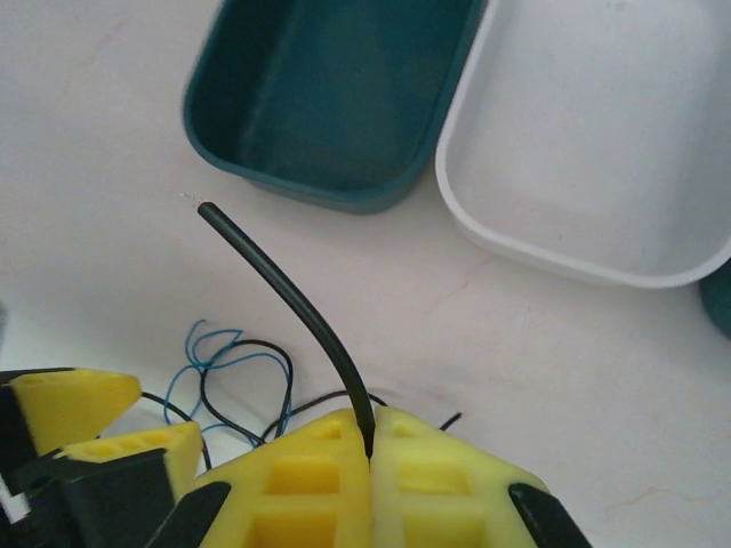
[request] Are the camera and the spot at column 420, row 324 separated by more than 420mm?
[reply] No.
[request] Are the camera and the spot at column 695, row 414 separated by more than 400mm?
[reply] No.
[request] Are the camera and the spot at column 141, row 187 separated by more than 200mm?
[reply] Yes.
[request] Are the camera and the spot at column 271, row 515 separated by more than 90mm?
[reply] No.
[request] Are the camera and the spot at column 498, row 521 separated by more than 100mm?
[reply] No.
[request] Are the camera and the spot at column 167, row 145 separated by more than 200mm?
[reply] Yes.
